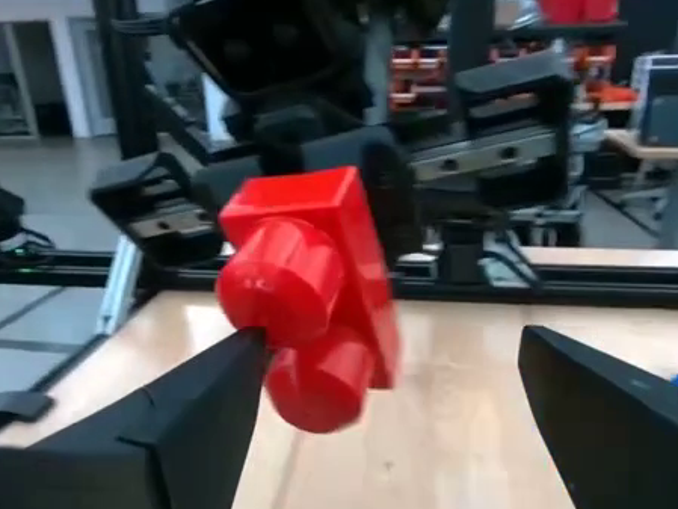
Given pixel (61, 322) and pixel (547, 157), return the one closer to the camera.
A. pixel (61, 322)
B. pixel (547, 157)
B
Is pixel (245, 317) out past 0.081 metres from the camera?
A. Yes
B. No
A
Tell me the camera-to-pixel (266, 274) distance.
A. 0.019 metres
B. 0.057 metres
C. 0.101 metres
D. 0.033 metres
C
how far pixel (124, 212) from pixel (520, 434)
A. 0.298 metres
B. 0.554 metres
A
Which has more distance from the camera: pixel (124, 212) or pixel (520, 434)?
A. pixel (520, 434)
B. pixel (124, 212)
A
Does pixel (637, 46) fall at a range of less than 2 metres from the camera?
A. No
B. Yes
A
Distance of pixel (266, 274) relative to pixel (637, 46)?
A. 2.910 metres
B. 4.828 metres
B
